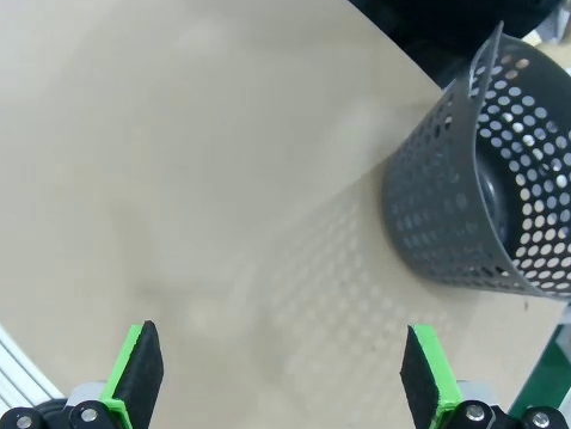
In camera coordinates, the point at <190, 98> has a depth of 46.4 centimetres.
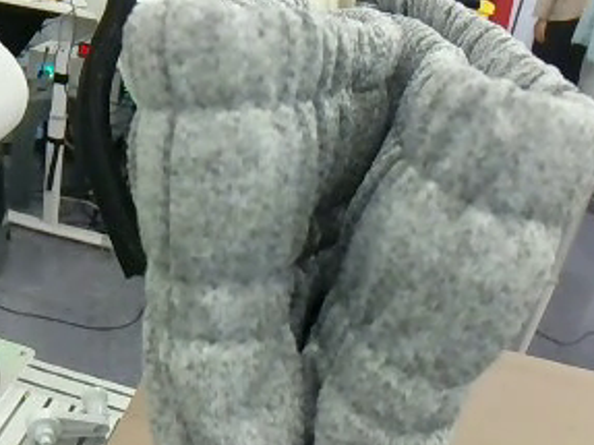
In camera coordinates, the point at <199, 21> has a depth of 6.4 centimetres.
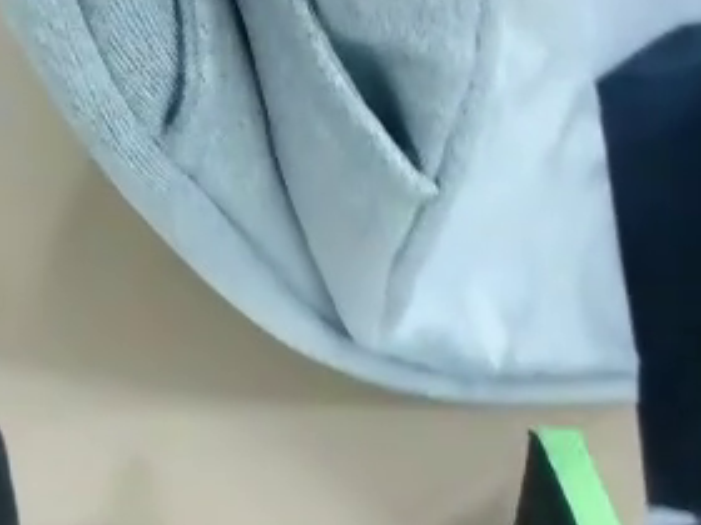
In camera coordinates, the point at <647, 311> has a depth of 54.6 centimetres.
